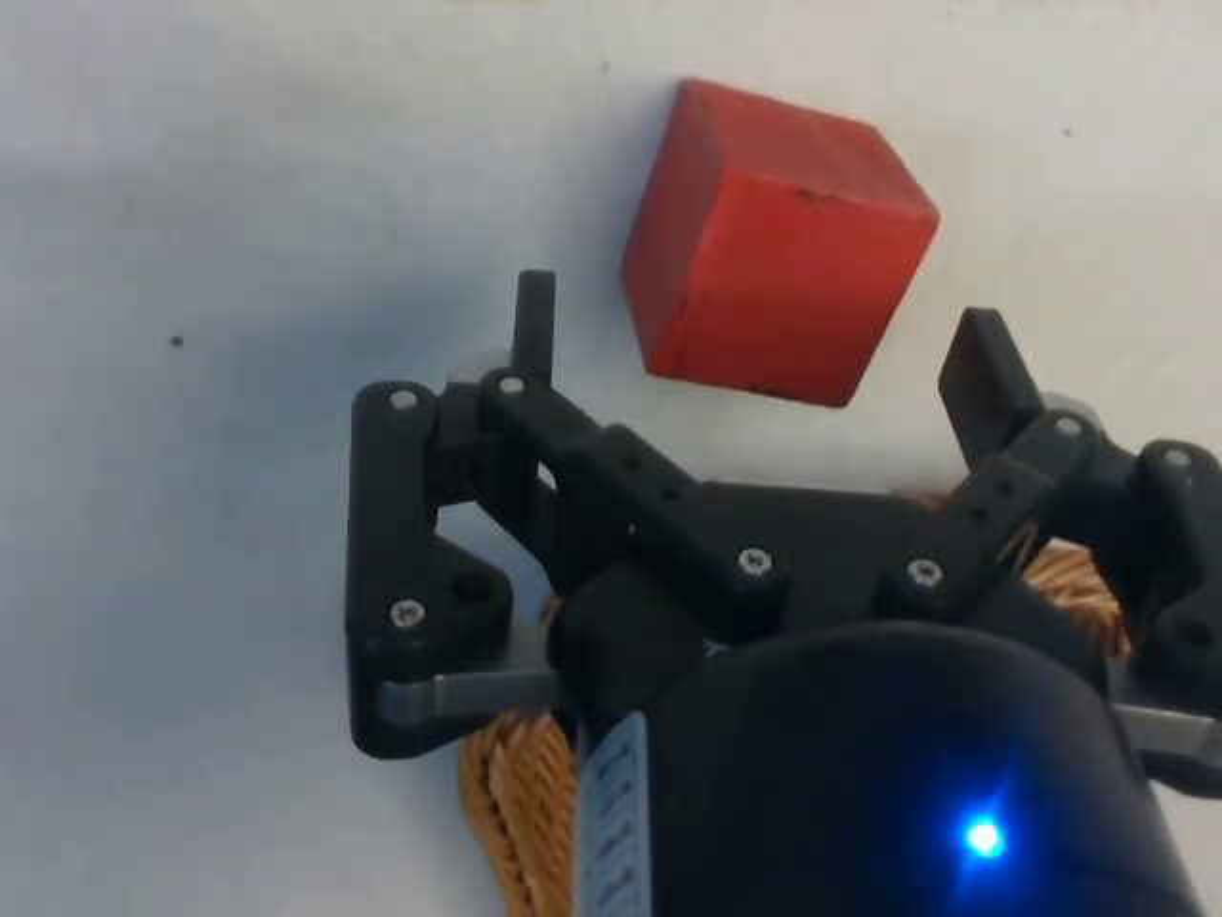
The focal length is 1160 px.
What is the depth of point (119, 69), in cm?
24.4
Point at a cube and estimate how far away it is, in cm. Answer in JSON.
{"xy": [779, 241], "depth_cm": 23.1}
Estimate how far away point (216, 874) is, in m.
0.418
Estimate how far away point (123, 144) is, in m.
0.253
